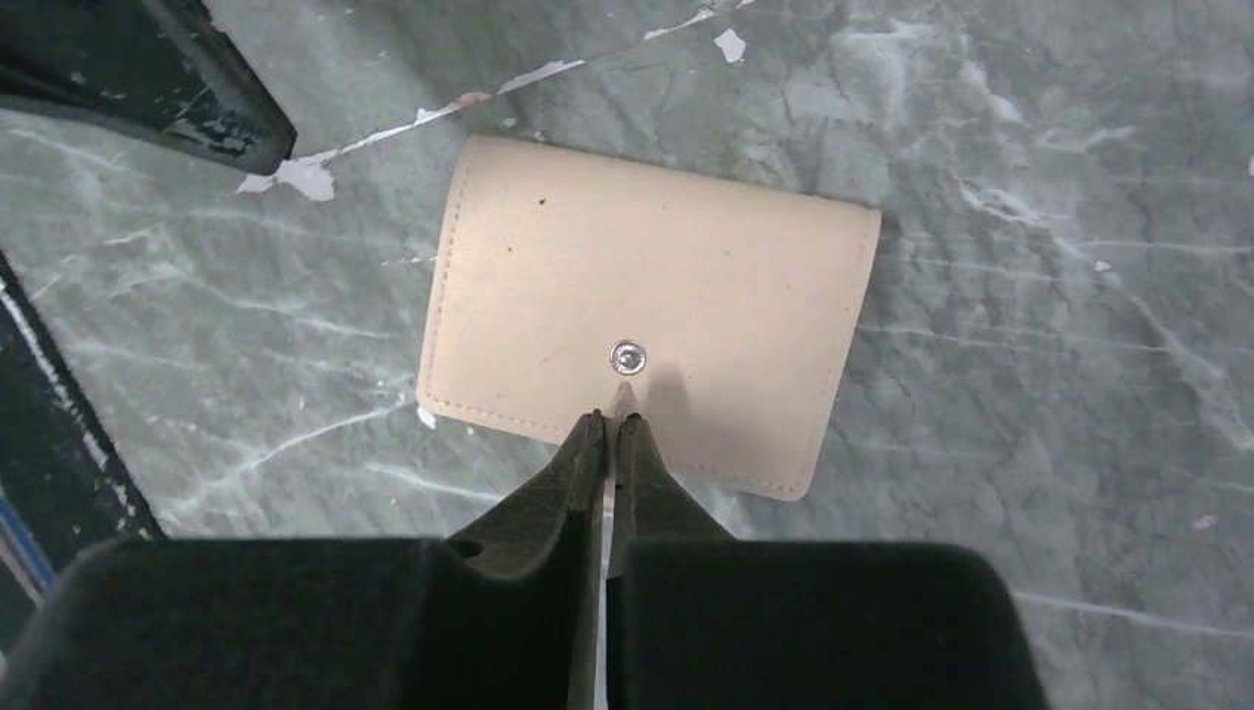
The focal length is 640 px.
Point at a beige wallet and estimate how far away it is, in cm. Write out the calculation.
Position in the image: (664, 280)
Opposite edges: (436, 262), (845, 359)
Apparent span = sqrt((845 - 436)^2 + (359 - 262)^2) = 420 px
Physical span: about 10.6 cm
Depth = focal length * physical span / apparent span = 640 * 10.6 / 420 = 16.2 cm
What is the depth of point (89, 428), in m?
0.241
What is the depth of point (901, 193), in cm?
15.9
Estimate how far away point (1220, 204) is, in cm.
14.7
